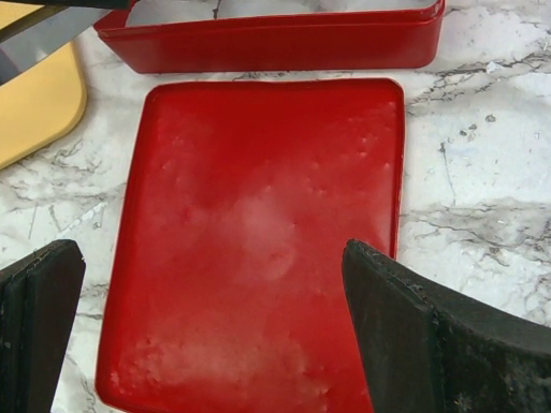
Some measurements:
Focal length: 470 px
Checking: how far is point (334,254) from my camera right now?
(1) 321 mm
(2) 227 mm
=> (1)
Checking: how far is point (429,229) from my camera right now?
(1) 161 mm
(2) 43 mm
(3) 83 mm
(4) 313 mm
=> (4)
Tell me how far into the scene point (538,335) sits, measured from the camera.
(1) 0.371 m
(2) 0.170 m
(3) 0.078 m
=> (3)
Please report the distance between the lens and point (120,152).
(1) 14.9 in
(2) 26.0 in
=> (1)
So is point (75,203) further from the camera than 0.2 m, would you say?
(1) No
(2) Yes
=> (2)
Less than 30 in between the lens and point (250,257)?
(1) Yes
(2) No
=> (1)
